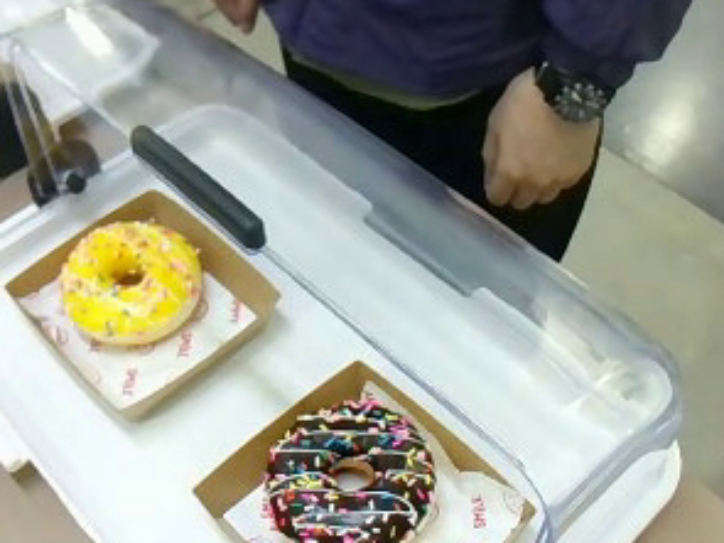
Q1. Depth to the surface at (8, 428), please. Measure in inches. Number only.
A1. 20.0

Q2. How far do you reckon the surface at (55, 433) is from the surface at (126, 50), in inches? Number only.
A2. 9.5

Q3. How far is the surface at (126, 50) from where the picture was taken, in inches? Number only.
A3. 20.2

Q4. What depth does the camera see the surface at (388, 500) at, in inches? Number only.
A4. 18.3

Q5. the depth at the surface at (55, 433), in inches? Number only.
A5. 20.6

